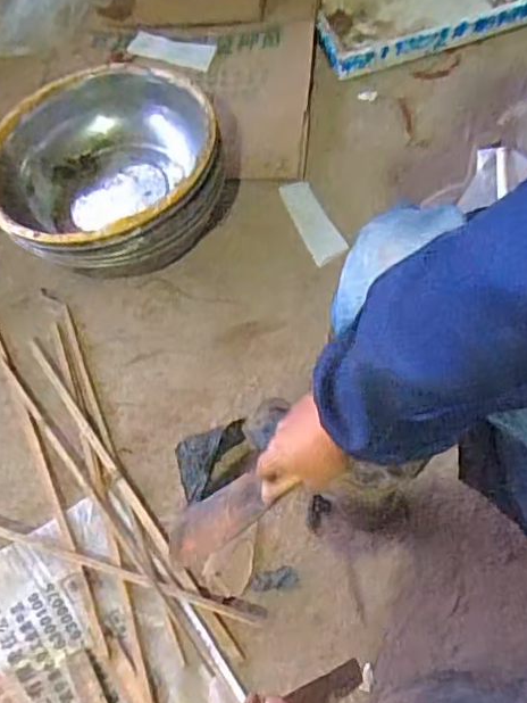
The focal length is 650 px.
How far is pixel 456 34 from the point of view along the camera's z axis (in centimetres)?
133.4

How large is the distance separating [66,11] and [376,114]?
0.64 metres

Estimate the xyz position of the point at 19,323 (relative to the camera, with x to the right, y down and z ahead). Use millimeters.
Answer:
(-400, -42, 1093)

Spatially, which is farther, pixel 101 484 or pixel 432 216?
pixel 101 484

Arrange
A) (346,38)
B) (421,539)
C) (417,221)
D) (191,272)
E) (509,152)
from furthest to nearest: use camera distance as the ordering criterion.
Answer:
(346,38), (191,272), (421,539), (509,152), (417,221)

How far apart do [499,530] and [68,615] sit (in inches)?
23.84

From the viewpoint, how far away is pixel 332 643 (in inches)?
32.25

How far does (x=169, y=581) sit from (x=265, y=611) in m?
0.14

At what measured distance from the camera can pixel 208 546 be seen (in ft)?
2.62

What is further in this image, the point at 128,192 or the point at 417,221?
the point at 128,192

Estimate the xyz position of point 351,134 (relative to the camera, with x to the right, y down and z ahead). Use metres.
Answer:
(0.166, -0.400, 1.275)

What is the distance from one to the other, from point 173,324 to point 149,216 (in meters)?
0.20

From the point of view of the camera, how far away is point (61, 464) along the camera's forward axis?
0.96 meters

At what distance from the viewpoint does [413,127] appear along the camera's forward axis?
128.7 centimetres

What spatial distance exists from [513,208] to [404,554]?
24.10 inches

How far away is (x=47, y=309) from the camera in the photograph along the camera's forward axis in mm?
1104

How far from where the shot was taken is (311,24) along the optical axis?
136.4 cm

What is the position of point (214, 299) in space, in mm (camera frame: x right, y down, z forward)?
(-83, -84, 1119)

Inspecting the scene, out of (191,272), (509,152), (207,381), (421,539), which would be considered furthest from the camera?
(191,272)

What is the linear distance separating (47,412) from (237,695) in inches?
19.87

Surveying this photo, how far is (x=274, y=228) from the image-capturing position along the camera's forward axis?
120.4 centimetres

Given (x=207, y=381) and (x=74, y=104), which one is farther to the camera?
(x=74, y=104)

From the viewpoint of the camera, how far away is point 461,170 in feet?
4.15
